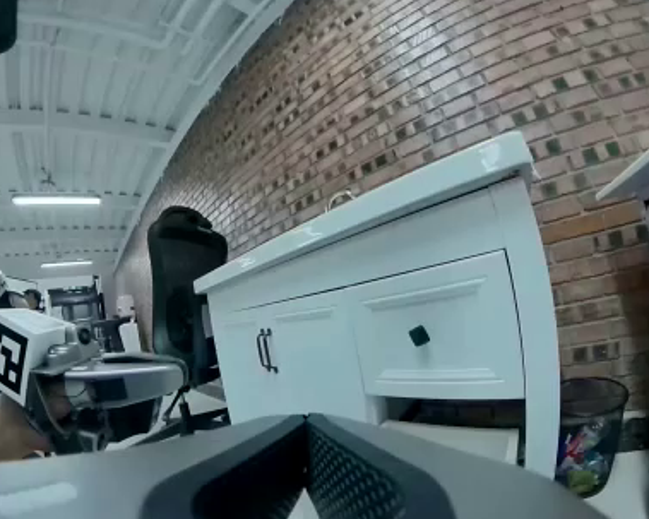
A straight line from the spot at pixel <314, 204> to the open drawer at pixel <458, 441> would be one hundred five centimetres long.
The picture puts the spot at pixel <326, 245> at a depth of fifty-four centimetres.
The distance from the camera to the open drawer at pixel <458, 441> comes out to thirty-six centimetres.
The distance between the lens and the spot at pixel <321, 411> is fifty-five centimetres.
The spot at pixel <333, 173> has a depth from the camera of one hundred thirteen centimetres.
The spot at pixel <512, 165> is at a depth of thirty centimetres.
